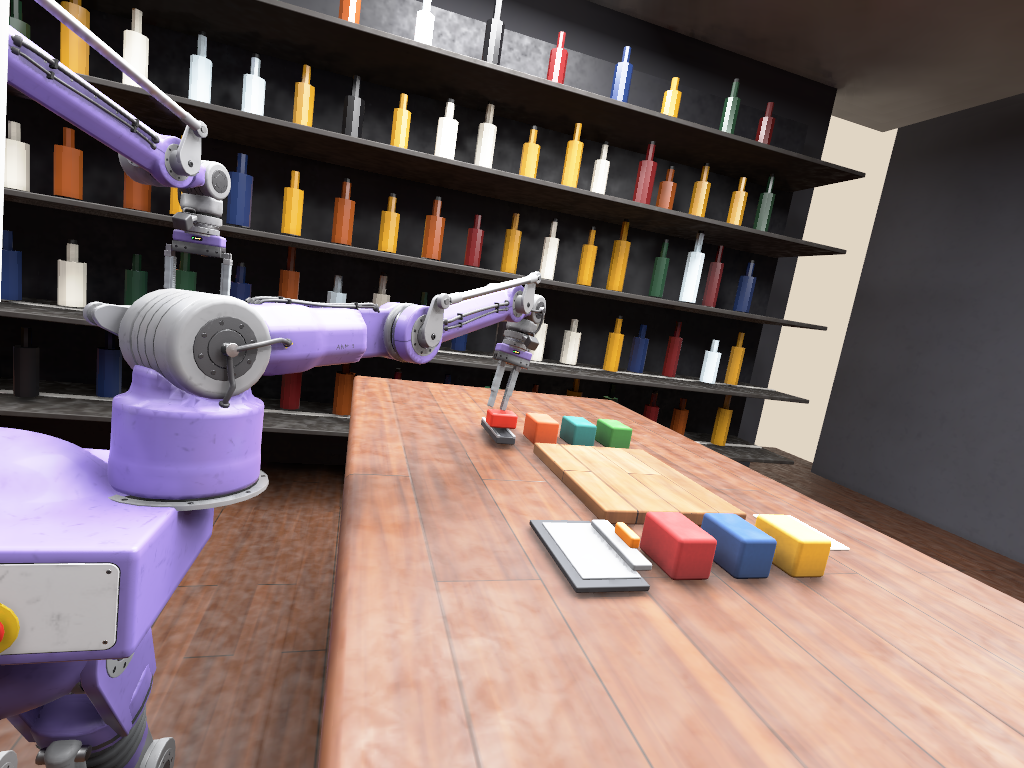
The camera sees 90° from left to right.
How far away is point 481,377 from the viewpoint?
315.1cm

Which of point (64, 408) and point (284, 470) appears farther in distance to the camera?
point (284, 470)

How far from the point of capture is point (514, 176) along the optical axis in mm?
2419

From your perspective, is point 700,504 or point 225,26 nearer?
point 700,504

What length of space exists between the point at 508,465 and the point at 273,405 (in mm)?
2088

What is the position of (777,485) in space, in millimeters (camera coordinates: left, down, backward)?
(-620, 237, -1191)

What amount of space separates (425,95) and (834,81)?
114.10 inches

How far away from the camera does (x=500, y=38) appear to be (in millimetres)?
2505

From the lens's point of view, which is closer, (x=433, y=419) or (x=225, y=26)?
(x=433, y=419)

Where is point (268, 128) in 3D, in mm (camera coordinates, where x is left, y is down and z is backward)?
(1043, -1094, -2186)

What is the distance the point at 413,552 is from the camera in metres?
0.645

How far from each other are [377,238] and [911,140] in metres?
4.393

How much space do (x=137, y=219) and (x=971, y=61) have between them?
4.689 metres

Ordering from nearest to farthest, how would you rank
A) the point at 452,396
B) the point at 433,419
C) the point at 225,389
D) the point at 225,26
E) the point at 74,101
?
1. the point at 225,389
2. the point at 74,101
3. the point at 433,419
4. the point at 452,396
5. the point at 225,26

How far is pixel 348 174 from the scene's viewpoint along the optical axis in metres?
2.727

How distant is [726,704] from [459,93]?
2856 mm

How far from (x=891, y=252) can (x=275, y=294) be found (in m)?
4.712

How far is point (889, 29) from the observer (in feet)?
9.554

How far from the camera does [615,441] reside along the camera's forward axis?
127.5 centimetres

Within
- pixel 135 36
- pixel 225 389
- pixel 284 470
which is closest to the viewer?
pixel 225 389

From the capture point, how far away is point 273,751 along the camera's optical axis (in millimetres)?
1234

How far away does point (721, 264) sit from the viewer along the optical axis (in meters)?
3.133

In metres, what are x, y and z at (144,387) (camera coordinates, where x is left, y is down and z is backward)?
(0.382, 0.004, -0.530)
